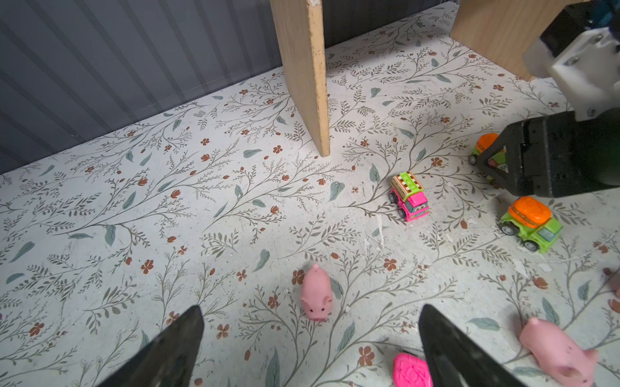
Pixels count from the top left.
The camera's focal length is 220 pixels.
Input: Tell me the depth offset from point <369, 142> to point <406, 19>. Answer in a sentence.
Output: Point <406, 19> is 8.3 inches farther back.
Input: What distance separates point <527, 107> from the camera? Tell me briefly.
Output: 13.6 inches.
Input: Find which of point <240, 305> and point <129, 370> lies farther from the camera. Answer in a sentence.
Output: Point <240, 305>, it's more distant.
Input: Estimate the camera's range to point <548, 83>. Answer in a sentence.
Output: I'd say 14.6 inches.
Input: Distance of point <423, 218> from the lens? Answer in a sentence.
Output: I'd estimate 10.6 inches.
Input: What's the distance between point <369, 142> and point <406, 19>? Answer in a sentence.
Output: It comes to 16.9 inches.
